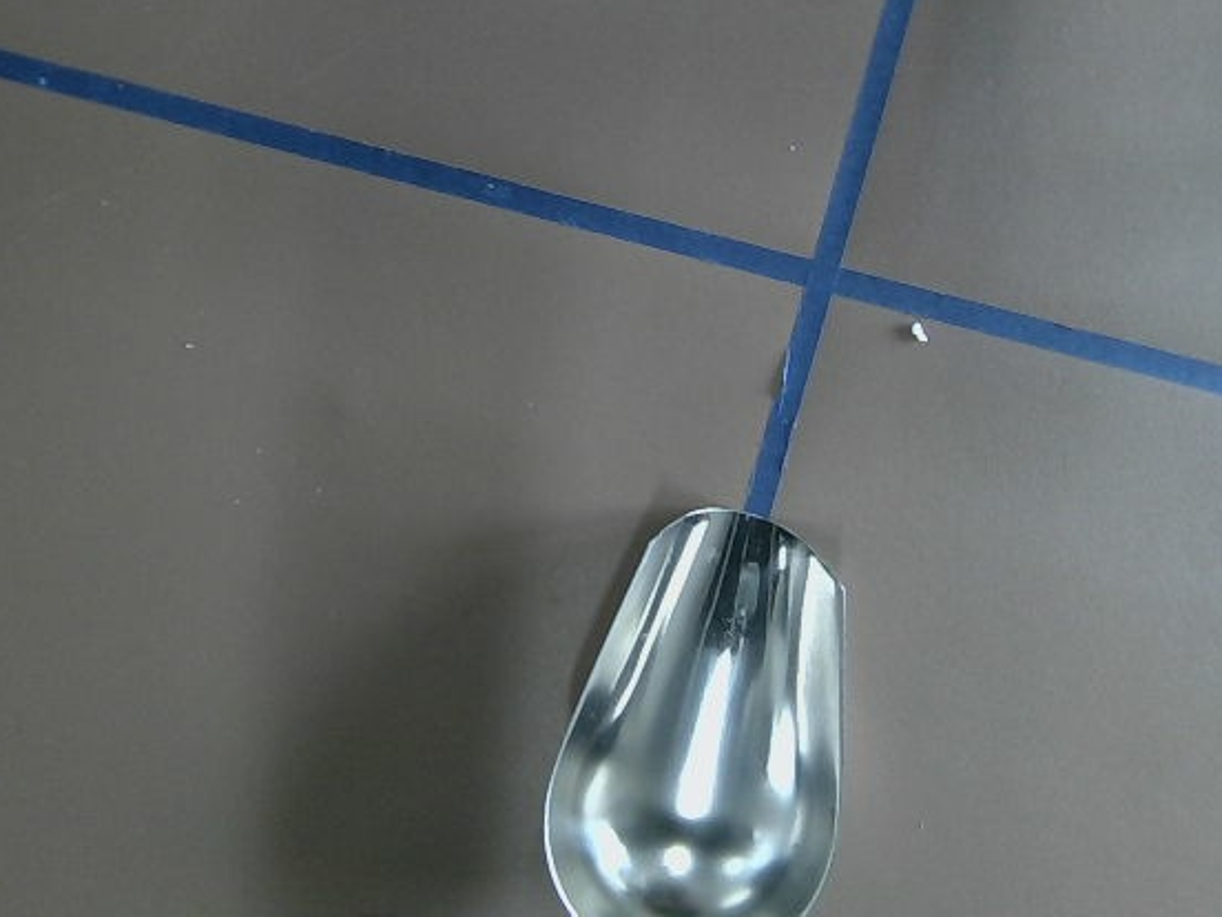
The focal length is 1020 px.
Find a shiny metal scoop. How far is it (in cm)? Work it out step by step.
Pixel: (696, 785)
Edge pixels: (576, 711), (839, 716)
Size in pixels = √((839 - 576)² + (716 - 711)²) = 263 px
True size ≈ 9.3 cm
Distance from the camera = focal length · true size / size in pixels = 1020 · 9.3 / 263 = 36.1 cm
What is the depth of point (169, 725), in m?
0.376
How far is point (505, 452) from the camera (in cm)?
37.0
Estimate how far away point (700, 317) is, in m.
0.366
